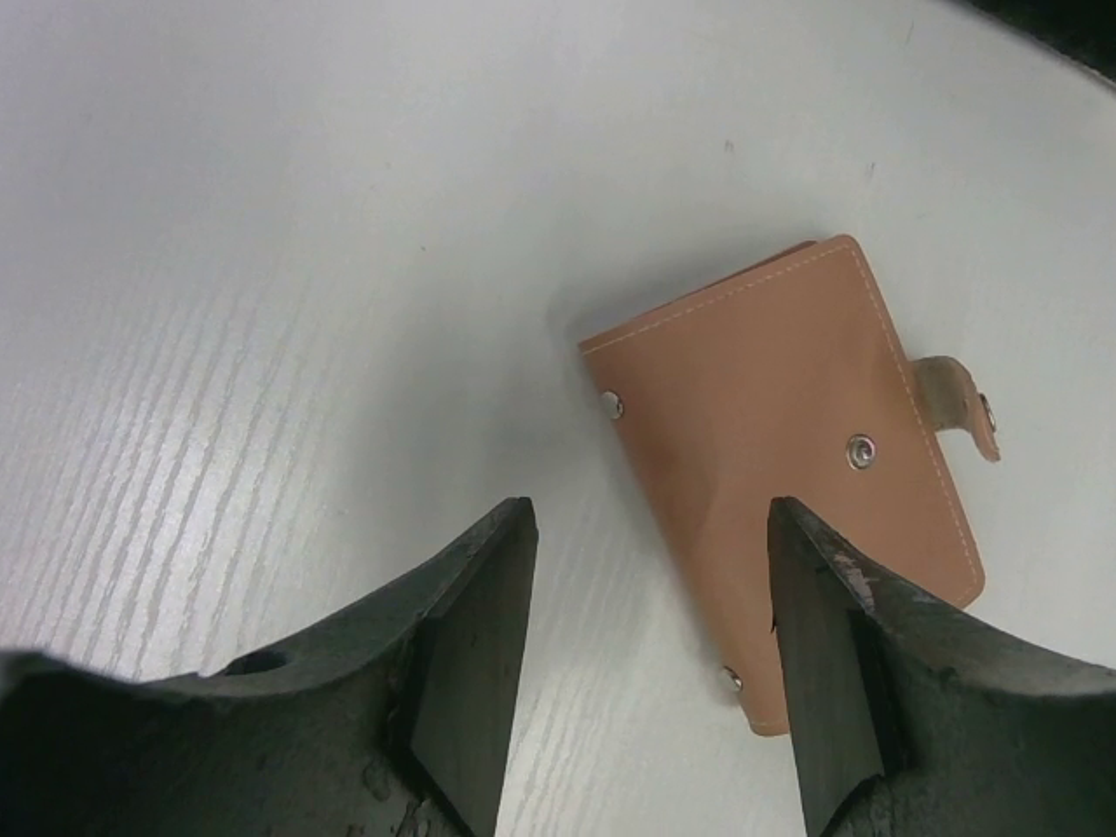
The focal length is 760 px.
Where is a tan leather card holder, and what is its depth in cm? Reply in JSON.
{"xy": [759, 379], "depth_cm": 17.7}
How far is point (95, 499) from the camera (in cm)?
14.4
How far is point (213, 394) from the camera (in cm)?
15.1
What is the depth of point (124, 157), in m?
0.146
